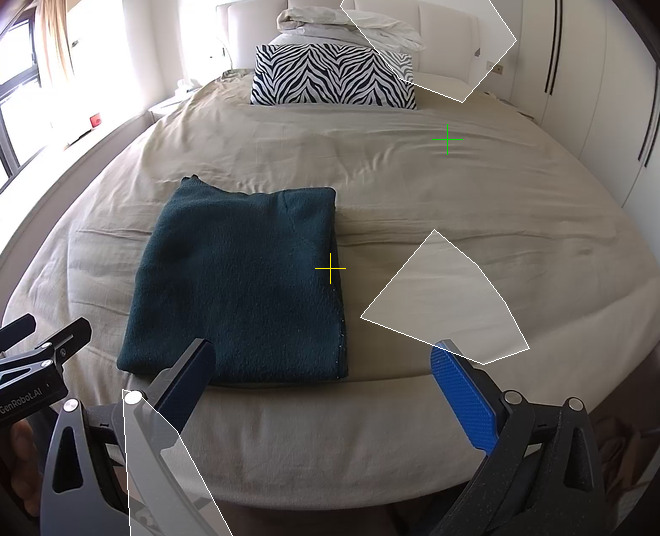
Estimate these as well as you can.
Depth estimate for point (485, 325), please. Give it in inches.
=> 10.4
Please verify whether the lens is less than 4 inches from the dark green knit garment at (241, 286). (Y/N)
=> N
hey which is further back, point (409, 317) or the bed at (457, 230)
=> bed at (457, 230)
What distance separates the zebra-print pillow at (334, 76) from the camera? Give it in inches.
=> 33.0
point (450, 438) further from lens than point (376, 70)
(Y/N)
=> N
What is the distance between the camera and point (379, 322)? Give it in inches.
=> 10.4
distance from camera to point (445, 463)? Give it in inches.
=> 6.4
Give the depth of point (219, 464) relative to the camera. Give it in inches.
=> 6.0
